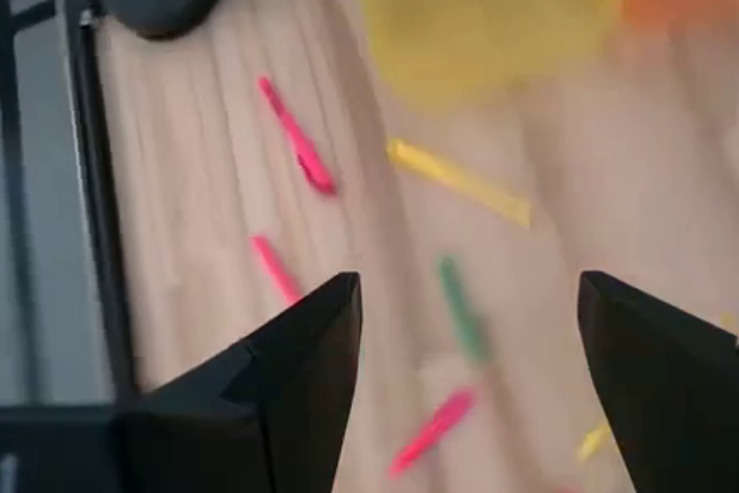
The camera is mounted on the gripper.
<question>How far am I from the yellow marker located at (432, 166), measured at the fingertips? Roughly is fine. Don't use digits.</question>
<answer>thirty-five centimetres</answer>
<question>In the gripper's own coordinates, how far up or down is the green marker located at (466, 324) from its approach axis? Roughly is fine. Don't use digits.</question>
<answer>down by eighteen centimetres</answer>
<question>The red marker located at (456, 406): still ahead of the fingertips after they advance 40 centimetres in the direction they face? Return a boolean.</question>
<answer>false</answer>
